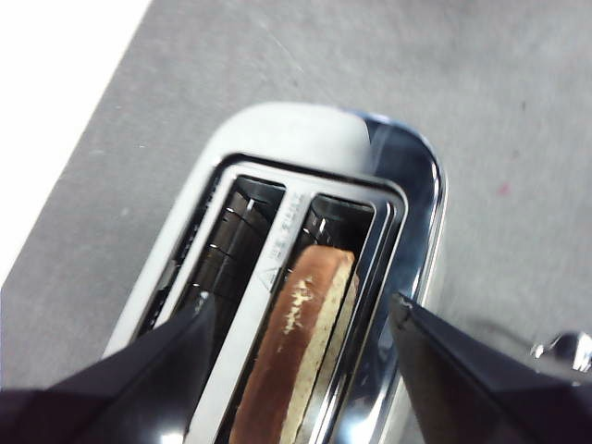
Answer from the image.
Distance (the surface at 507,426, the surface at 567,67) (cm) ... 44
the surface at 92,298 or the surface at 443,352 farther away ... surface at 92,298
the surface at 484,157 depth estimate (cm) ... 40
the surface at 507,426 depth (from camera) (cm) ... 7
